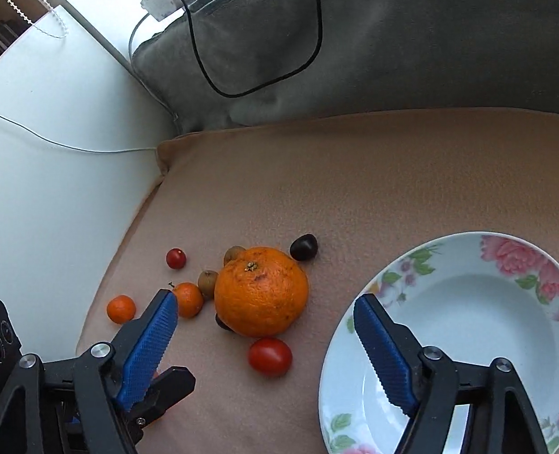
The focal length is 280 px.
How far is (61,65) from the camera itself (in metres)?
0.270

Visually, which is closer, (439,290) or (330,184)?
(439,290)

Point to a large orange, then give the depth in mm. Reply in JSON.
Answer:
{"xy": [262, 290], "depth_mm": 203}

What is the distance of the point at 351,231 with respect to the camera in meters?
0.240

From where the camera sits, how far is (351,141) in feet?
0.905

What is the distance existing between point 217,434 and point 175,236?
26.1 cm

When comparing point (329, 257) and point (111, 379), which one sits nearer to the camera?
point (111, 379)

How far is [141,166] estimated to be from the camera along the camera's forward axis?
43.5cm

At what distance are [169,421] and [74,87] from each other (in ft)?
1.569

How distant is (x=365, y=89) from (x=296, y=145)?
0.122 metres

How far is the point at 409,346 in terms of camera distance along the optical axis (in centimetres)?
7.5

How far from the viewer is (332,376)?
6.49 inches

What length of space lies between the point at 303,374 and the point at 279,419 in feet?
0.143

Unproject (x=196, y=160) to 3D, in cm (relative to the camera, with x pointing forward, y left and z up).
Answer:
(43.1, 13.5, 11.0)

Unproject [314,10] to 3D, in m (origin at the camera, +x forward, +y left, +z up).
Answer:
(0.176, -0.032, 0.178)

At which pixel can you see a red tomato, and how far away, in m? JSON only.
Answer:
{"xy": [269, 355], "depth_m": 0.198}

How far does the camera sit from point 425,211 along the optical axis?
0.211 meters

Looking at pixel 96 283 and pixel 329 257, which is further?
pixel 96 283

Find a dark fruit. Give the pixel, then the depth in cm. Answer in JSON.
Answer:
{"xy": [304, 246], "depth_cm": 24.0}

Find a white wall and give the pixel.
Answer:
(15, 209)

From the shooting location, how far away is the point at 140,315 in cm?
32.3
